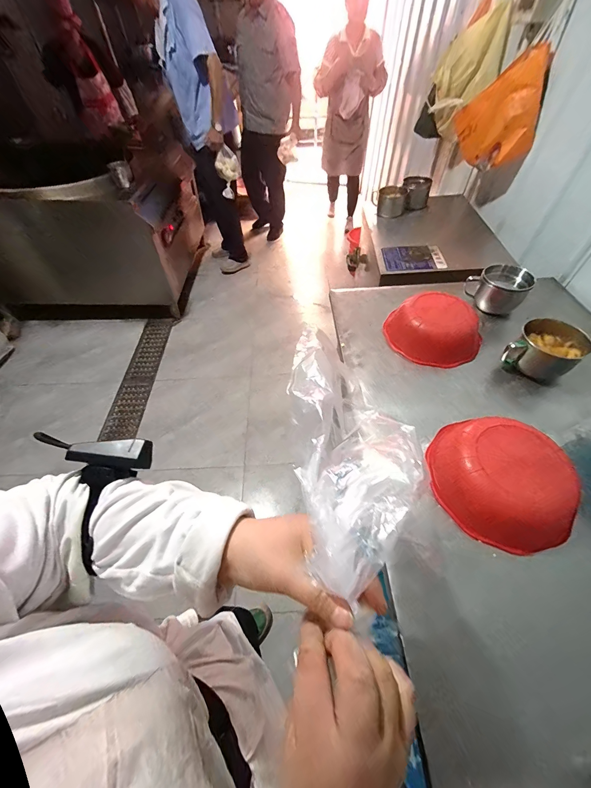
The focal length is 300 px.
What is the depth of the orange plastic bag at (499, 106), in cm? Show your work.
Opposite edges: (457, 143), (552, 56)
Actual size ≈ 51.0 cm
Size in the image = √((552 − 457)² + (143 − 56)²) = 129 px
Depth = focal length × actual size ÷ size in the image = 300 × 51.0 ÷ 129 = 118.6 cm
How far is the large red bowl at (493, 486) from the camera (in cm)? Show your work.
Opposite edges: (429, 484), (581, 484)
Actual size ≈ 28.8 cm
Size in the image = 581 − 429 = 152 px
Depth = focal length × actual size ÷ size in the image = 300 × 28.8 ÷ 152 = 56.8 cm
